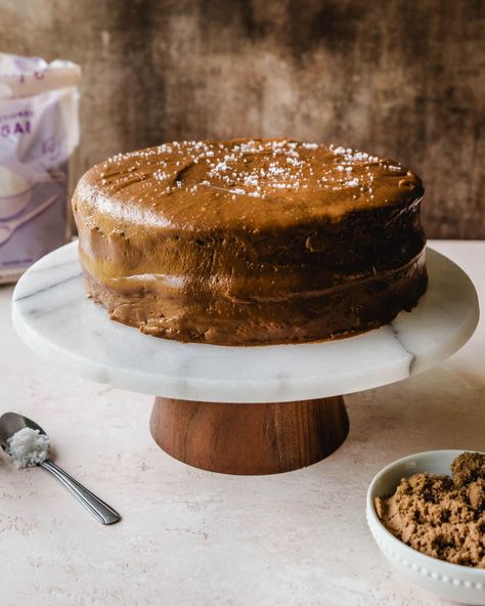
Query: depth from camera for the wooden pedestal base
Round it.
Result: 32 inches
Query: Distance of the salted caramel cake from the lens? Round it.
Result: 30 inches
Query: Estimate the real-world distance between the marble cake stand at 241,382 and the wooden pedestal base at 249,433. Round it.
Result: 4 inches
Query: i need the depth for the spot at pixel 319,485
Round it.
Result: 32 inches
